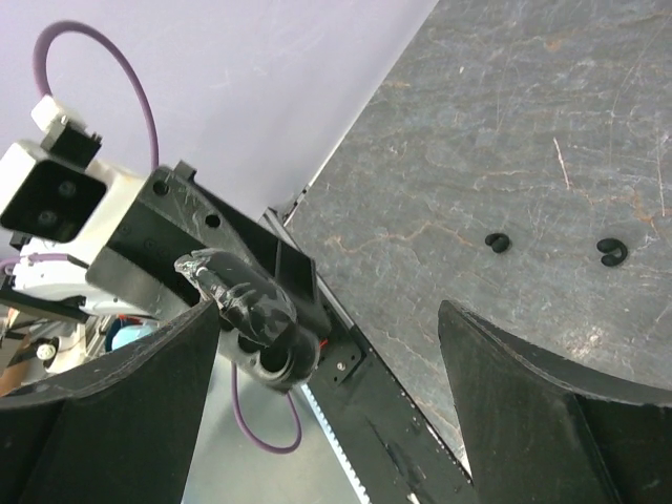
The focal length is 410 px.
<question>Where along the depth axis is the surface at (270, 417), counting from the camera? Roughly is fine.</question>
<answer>~629 millimetres.</answer>
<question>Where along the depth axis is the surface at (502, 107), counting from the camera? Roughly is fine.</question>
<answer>~525 millimetres.</answer>
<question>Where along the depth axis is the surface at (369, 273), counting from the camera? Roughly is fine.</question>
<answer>~591 millimetres.</answer>
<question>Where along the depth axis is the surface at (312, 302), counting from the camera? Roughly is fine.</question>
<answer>~195 millimetres.</answer>
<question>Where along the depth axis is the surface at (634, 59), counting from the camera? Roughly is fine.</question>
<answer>~428 millimetres.</answer>
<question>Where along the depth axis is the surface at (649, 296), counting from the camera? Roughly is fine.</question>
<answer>~354 millimetres.</answer>
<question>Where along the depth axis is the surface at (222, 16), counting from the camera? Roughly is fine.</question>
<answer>~616 millimetres.</answer>
